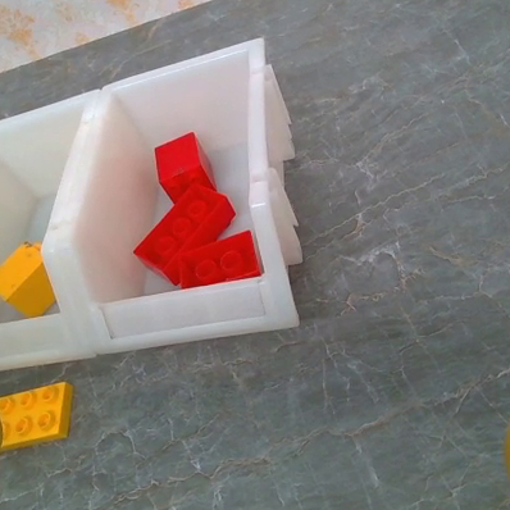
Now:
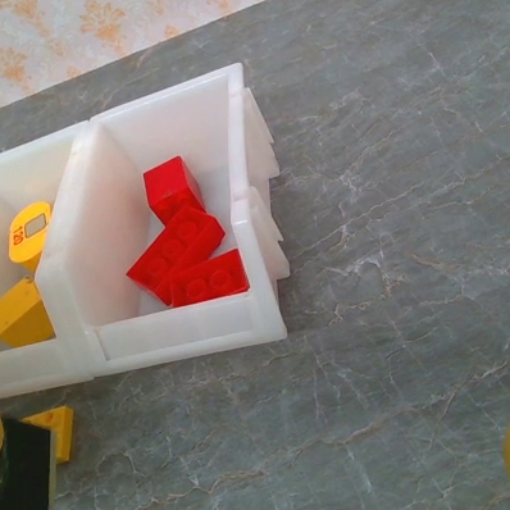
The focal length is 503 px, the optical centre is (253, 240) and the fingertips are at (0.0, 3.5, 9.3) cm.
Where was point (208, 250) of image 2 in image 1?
[217, 230]
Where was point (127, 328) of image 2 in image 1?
[133, 307]
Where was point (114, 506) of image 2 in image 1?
[113, 486]
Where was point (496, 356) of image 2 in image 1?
out of view
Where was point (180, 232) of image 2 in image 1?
[189, 210]
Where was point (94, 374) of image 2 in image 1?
[96, 352]
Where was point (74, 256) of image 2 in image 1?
[82, 231]
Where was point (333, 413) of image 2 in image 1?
[341, 405]
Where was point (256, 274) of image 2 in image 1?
[272, 260]
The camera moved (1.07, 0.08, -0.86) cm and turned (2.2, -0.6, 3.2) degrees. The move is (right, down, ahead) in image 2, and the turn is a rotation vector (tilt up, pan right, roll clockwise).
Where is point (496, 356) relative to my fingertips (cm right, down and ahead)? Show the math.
Match in image 1: out of view, so can't triangulate
Estimated depth ~ 24.1 cm
Right of the camera ~ 11.8 cm
Down from the camera ~ 5.6 cm
From the fingertips = (right, down, depth) - fingertips = (11.8, 5.6, 24.1) - (0.0, 3.5, 9.3) = (11.8, 2.1, 14.8) cm
Would closing now pinch that exact spot? no
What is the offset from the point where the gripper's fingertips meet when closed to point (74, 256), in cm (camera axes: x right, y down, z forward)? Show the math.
Match in image 1: (82, 231)
Lens distortion: small
With the camera's turn undone = (82, 231) rotated by (-2.2, 0.6, -3.2) degrees = (88, 260)
Disparity in x = 88 - 74 = 14 px
Pixels from centre = 88 - 253 = -165 px
Depth = (focal length * move right - pixels from centre * move ahead) / disparity = (503 * 1.07 - (-165) * (-0.86)) / 14 = (538.21 - 141.9) / 14 = 396.31 / 14 = 28.3 cm
Right of the camera = (x - centre x) * depth / focal length = (74 - 253) * 28.3 / 503 = -10.1 cm
Down from the camera = (y - centre y) * depth / focal length = (256 - 240) * 28.3 / 503 = 0.9 cm
From the fingertips = (right, down, depth) - fingertips = (-10.1, 0.9, 28.3) - (0.0, 3.5, 9.3) = (-10.1, -2.6, 19.0) cm
Would closing now pinch that exact spot? no
